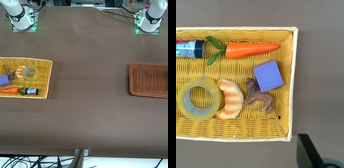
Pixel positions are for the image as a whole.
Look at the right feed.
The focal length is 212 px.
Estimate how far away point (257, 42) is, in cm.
57.0
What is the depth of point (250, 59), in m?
0.580
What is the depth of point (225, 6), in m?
0.567
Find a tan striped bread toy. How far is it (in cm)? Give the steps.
Pixel: (230, 98)
Edge pixels: (229, 118), (231, 80)
Size in the image = √((231 - 229)² + (118 - 80)²) = 38 px
Actual size ≈ 10.2 cm
Distance from the camera = focal length × actual size / size in the image = 212 × 10.2 / 38 = 56.9 cm
